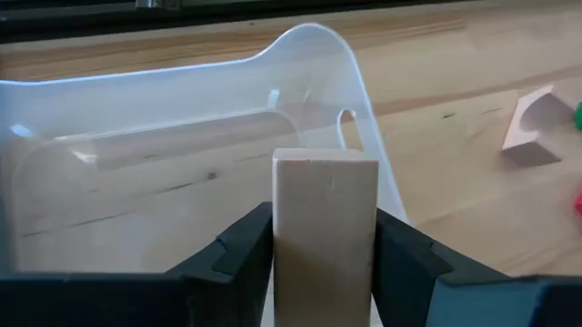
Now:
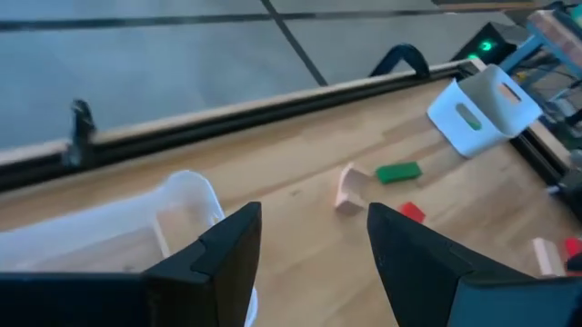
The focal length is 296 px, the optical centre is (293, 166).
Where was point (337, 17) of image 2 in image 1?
out of view
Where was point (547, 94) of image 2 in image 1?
out of view
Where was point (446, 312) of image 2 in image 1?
on the gripper
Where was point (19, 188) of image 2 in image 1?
[78, 33]
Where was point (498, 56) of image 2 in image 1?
out of view
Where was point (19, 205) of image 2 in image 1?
[77, 57]
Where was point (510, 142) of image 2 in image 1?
out of view
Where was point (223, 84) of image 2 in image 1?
out of view
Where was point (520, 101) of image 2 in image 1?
out of view
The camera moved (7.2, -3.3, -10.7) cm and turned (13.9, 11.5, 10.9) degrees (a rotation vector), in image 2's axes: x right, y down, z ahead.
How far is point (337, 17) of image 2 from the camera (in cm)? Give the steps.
In image 1: out of view, so can't triangulate
Estimated depth ≈ 251.9 cm
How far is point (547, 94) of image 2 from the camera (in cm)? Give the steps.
In image 1: out of view, so can't triangulate
Estimated depth ≈ 255.7 cm
